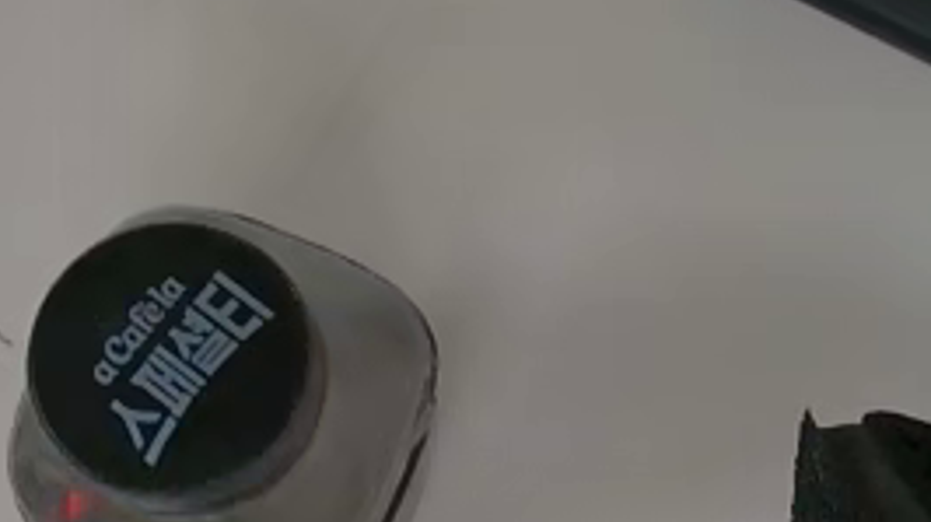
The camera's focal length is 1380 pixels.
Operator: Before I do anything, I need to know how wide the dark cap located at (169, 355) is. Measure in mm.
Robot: Best guess: 38 millimetres.
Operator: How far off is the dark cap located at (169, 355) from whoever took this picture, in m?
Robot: 0.186 metres, roughly.
